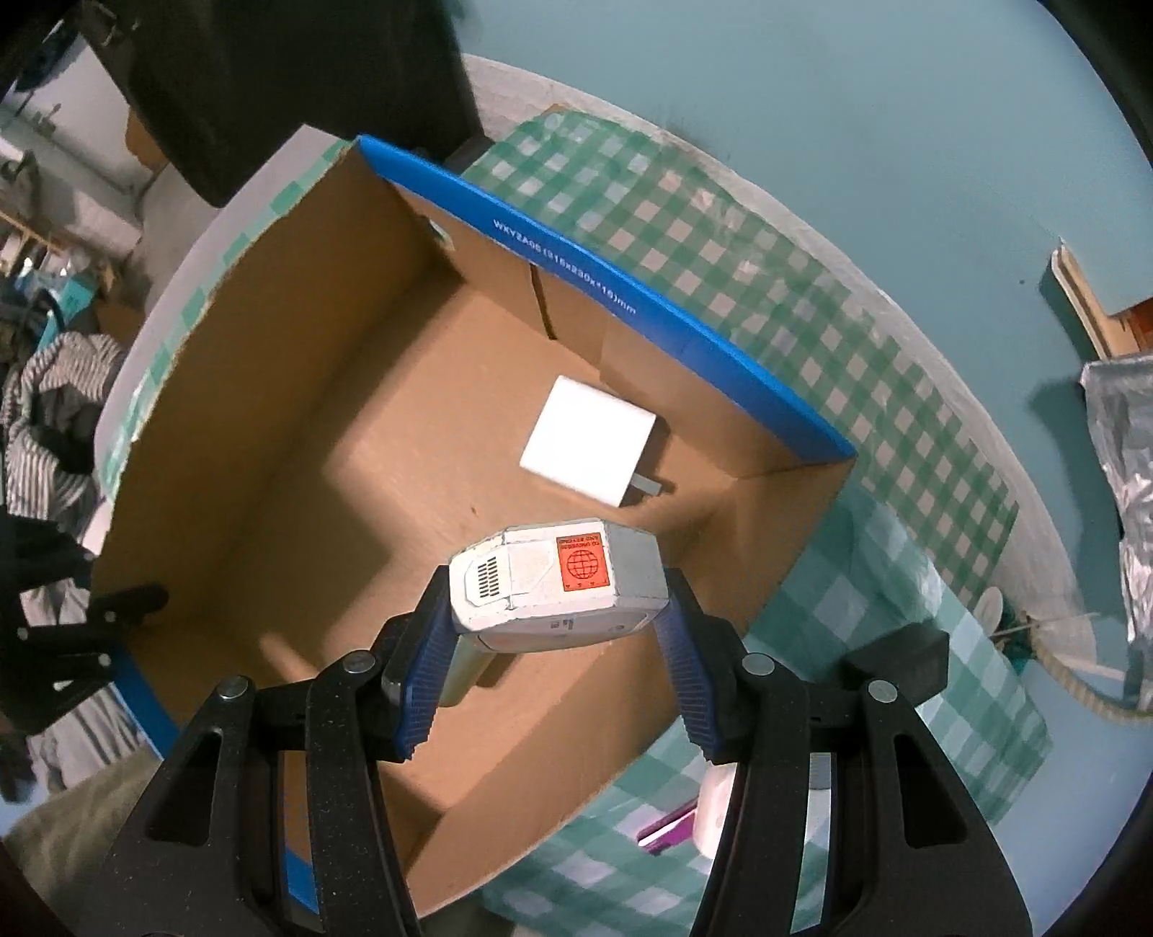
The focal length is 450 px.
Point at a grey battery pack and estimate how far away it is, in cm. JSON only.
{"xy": [555, 588], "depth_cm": 9.4}
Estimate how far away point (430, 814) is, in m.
0.21
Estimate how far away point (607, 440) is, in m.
0.20
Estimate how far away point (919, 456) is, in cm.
52.4
